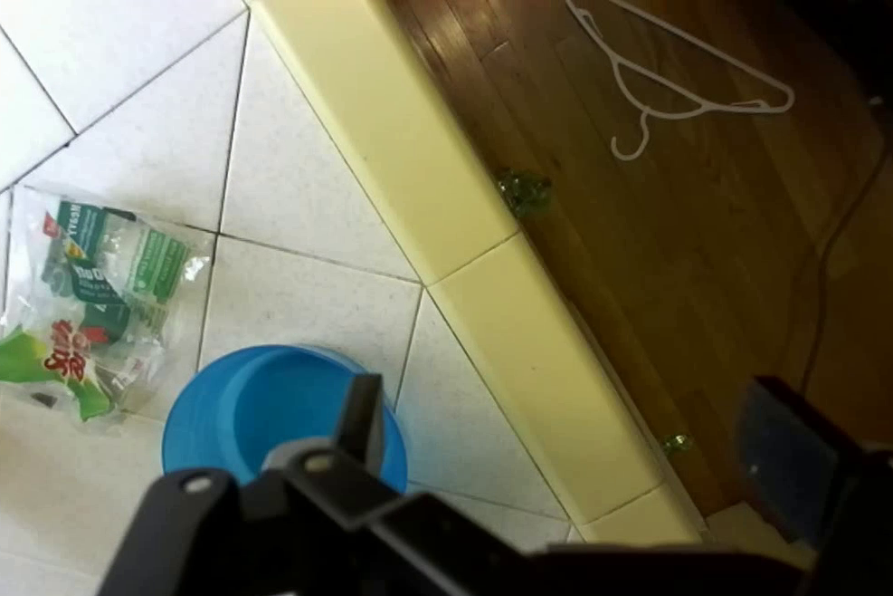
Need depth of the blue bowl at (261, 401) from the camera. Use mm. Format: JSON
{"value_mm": 360}
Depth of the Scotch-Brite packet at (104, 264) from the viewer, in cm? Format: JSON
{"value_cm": 33.3}
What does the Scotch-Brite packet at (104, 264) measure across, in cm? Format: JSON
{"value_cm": 9.0}
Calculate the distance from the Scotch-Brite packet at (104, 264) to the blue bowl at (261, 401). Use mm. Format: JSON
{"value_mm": 105}
